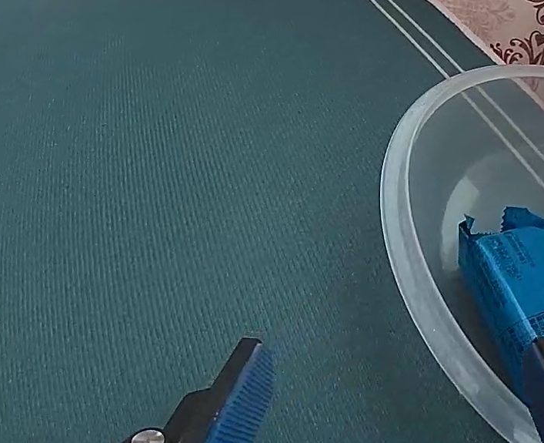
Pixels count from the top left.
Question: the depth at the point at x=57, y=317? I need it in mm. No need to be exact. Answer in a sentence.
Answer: It's 165 mm away.

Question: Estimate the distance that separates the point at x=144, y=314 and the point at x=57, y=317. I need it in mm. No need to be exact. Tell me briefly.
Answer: About 36 mm, straight-line.

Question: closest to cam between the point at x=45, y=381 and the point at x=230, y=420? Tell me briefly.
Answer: Going with the point at x=230, y=420.

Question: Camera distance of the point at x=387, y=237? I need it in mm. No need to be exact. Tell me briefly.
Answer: Depth: 147 mm.

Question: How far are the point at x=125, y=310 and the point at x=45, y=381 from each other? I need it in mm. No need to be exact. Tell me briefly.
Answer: Roughly 41 mm.

